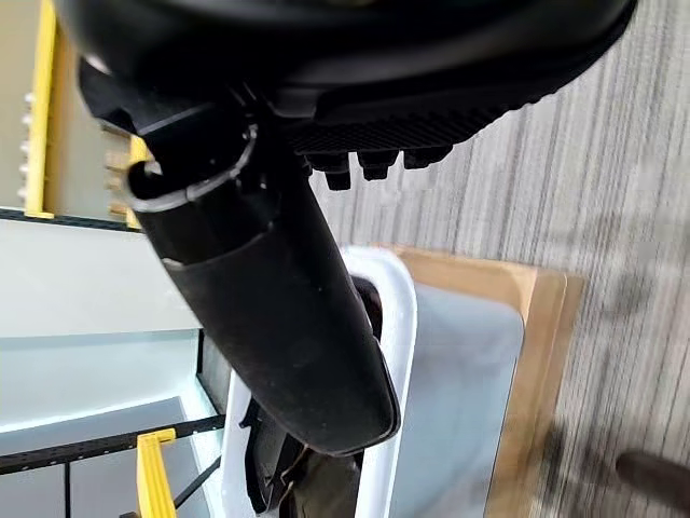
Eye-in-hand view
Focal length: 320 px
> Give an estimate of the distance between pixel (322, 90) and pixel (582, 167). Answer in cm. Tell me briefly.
I'd say 70.2cm.
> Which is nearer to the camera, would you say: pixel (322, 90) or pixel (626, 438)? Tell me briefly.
Pixel (322, 90) sits closer.
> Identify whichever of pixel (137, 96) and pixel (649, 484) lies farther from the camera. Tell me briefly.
Looks like pixel (649, 484).
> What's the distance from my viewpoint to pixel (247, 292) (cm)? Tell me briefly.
7.5cm, roughly.
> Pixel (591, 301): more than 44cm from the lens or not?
yes
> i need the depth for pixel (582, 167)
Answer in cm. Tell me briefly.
Roughly 59.0cm from the viewpoint.
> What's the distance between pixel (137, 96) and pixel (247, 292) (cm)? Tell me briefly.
That's roughly 4.3cm.
